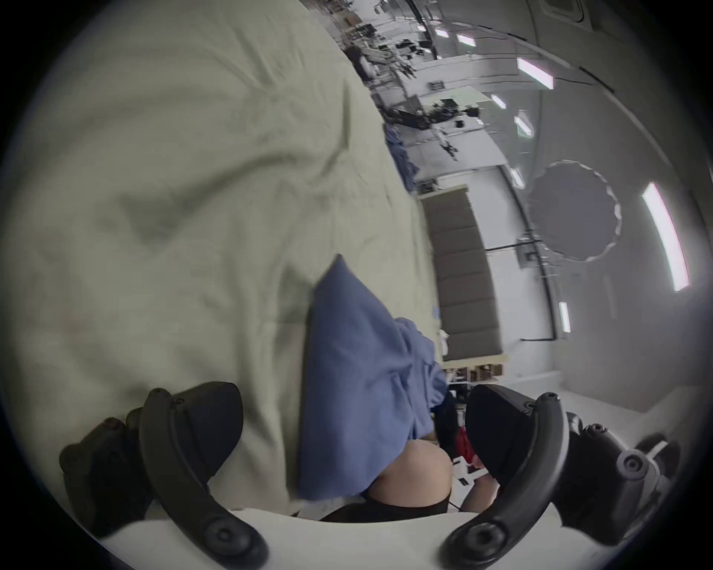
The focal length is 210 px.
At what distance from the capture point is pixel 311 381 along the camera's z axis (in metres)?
0.13

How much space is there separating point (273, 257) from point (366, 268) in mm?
149

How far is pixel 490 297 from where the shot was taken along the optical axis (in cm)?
104.2

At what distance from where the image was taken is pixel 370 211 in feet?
1.04

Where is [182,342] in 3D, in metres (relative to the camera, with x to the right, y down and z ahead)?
(-0.072, 0.024, 0.066)

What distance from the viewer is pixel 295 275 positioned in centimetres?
14.1

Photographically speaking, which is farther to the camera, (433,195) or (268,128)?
(433,195)

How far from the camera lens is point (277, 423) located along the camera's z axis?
0.330ft

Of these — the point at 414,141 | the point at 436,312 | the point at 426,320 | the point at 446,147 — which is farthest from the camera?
the point at 414,141

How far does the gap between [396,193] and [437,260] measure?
0.78 m

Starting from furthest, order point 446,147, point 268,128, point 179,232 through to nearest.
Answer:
1. point 446,147
2. point 268,128
3. point 179,232

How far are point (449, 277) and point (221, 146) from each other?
126.1 cm

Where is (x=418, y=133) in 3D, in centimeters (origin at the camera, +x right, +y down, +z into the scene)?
(113.5, -280.3, 309.6)

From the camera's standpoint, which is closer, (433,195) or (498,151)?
(433,195)

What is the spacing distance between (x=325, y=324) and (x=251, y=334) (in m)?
0.06

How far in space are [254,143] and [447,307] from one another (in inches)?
47.59

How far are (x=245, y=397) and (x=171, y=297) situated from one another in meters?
0.06

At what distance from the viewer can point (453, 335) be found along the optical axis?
108.4 cm

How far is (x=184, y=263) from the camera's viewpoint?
0.07m

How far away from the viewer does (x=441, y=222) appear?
129.2cm

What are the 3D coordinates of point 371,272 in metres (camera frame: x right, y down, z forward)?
(0.020, -0.018, 0.277)

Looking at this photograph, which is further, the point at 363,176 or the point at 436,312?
the point at 436,312

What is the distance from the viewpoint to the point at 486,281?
3.528 ft
